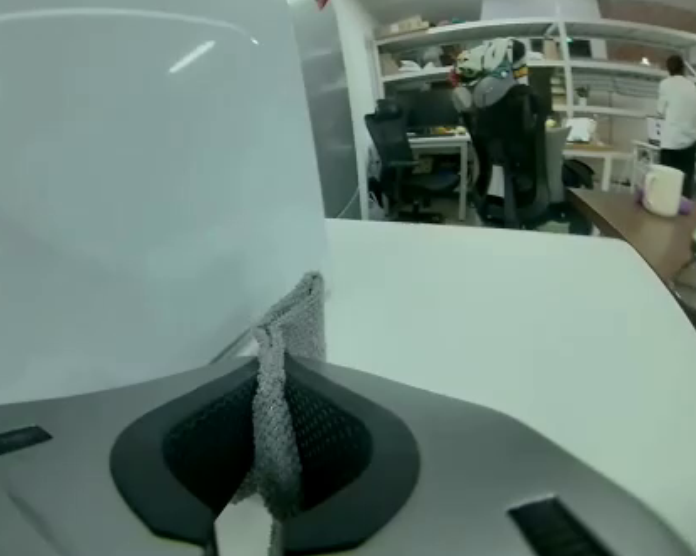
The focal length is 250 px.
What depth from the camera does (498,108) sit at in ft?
3.403

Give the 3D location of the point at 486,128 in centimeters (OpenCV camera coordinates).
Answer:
(75.4, -71.4, 116.1)

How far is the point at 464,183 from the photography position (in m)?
2.551

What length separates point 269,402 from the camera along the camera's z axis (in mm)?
91

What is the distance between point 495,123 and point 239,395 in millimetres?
1514

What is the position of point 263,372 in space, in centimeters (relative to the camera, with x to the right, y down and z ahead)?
(-3.1, 3.8, 9.6)

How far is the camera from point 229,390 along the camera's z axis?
77mm

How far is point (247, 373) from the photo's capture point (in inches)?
3.55

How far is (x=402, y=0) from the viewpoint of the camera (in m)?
2.352

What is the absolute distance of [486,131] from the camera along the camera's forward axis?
3.867 ft

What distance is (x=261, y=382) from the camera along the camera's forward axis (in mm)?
93
